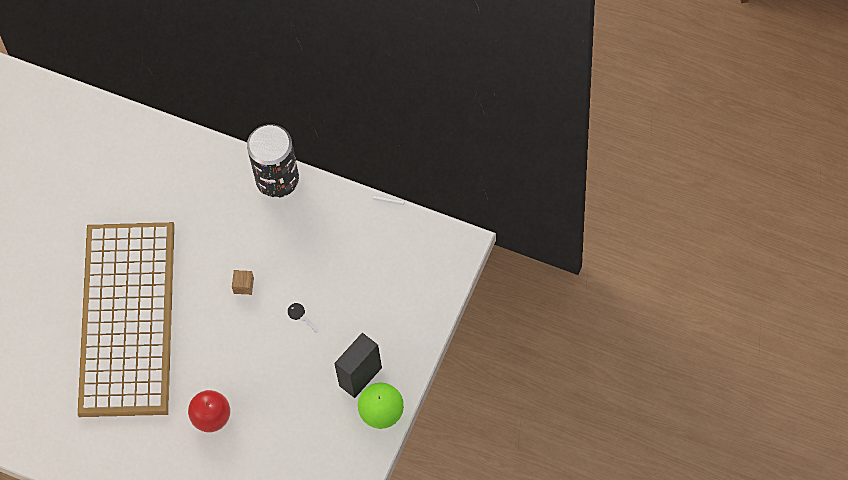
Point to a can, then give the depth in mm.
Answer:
[273, 161], 3372 mm

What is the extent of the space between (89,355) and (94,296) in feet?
0.30

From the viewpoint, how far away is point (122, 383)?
11.009 feet

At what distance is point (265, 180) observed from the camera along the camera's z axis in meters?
3.43

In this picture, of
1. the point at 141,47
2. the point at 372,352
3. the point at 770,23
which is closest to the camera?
the point at 372,352

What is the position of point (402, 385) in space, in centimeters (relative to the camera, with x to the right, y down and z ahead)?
(-3.1, 21.0, 335.1)

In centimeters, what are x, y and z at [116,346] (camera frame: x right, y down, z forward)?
(-44.8, 15.5, 337.9)

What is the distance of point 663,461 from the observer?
4249 millimetres

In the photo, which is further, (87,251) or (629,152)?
(629,152)

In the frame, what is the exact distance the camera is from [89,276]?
11.243ft

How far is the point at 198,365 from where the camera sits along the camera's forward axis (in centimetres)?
337.7

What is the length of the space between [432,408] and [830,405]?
734 millimetres

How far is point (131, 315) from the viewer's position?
11.139 ft

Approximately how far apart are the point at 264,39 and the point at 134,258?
0.73 meters

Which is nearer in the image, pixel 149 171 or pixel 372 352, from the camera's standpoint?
pixel 372 352

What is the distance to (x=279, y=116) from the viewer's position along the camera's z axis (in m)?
4.32

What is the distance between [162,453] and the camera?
332.4cm

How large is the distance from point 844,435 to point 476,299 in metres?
0.73

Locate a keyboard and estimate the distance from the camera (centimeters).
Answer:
(126, 320), 339.6 centimeters
